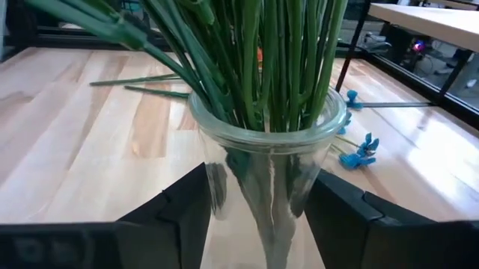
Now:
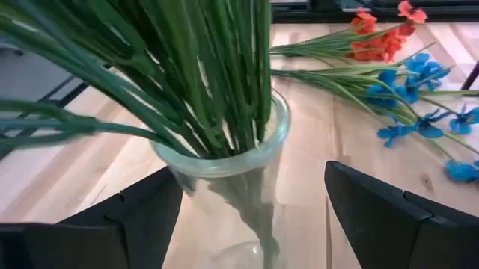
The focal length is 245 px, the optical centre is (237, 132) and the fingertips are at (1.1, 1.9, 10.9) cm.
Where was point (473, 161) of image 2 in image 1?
[355, 151]
